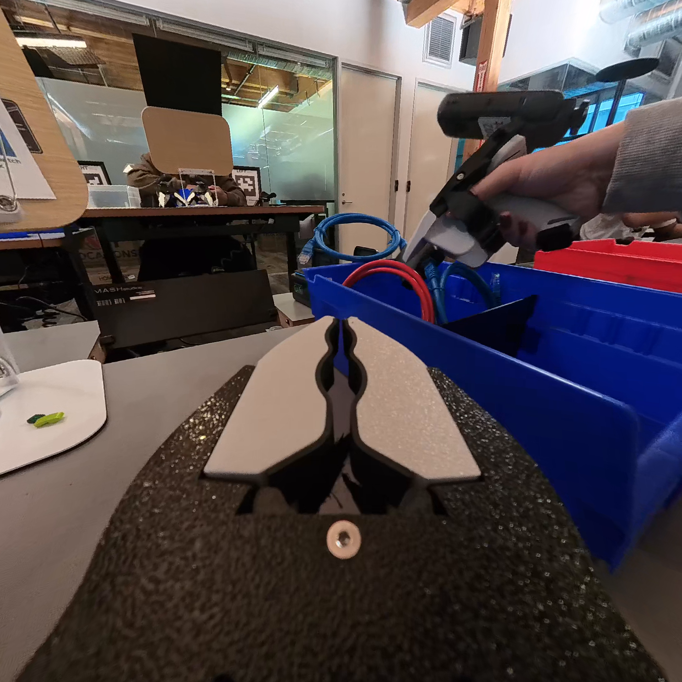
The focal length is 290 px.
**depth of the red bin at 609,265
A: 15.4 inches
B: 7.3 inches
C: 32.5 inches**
A: 15.4 inches

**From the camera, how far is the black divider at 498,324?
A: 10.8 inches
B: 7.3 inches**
A: 10.8 inches

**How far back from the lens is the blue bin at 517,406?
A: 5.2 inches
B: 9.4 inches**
A: 5.2 inches

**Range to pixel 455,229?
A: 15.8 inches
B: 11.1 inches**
B: 11.1 inches

